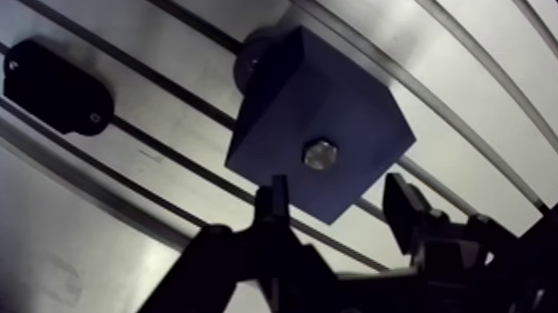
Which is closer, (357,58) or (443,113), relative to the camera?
(357,58)

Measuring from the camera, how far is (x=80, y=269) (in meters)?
0.358

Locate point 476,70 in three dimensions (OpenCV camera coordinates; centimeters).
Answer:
(14.0, -6.0, 24.2)

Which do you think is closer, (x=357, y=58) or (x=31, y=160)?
(x=357, y=58)

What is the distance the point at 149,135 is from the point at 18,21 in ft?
0.467

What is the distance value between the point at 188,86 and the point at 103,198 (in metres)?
0.136

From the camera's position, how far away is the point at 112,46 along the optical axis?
0.818 ft

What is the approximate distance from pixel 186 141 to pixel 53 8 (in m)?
0.144

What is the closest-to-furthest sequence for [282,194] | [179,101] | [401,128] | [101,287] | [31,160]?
[282,194] → [401,128] → [179,101] → [31,160] → [101,287]

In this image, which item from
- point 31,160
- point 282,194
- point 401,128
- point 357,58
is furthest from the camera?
point 31,160

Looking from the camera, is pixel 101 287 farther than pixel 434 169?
Yes

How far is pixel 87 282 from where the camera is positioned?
1.213ft

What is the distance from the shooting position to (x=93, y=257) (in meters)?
0.346

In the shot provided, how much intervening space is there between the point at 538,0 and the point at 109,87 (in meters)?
0.317

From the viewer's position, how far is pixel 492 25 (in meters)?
0.223

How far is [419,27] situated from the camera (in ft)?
0.752

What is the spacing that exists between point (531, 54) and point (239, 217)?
26.8 centimetres

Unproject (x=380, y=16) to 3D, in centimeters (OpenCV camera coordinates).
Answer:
(6.5, -8.8, 22.7)

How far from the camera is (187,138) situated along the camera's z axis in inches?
11.10

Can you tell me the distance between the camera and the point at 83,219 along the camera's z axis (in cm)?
31.6

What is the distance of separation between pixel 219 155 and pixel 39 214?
0.197 metres

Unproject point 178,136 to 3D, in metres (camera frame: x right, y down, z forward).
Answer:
(-0.075, -0.015, 0.281)

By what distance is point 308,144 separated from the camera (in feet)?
0.653
